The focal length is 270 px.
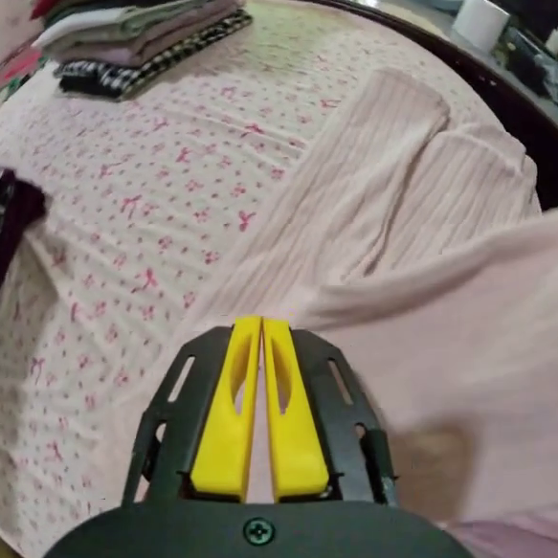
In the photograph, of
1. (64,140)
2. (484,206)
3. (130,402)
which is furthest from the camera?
(64,140)

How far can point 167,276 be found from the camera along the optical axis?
0.259 metres

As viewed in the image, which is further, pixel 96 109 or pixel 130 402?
pixel 96 109

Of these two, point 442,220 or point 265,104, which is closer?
point 442,220

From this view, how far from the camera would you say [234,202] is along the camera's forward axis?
0.288 meters

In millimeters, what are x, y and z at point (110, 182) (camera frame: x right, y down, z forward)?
(-215, -134, 301)

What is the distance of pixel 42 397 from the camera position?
0.693 ft

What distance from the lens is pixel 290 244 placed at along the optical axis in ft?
0.892

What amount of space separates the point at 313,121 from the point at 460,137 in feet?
0.637

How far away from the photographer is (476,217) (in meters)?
0.254

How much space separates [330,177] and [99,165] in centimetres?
31.0

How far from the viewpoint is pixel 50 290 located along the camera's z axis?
0.253 m

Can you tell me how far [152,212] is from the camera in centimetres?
28.5

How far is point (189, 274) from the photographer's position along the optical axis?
260mm

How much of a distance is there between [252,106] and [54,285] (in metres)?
0.348

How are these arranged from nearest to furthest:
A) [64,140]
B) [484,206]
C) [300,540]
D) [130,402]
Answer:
1. [300,540]
2. [130,402]
3. [484,206]
4. [64,140]

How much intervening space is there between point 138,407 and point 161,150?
1.012 feet

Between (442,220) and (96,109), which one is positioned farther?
(96,109)

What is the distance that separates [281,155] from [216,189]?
8.9cm

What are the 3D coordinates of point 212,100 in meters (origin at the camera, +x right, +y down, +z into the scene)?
(-0.093, -0.269, 0.350)

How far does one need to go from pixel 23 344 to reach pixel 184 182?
0.283 metres

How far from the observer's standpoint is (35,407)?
8.13 inches

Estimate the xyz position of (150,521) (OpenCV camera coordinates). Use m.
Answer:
(-0.026, 0.049, 0.037)
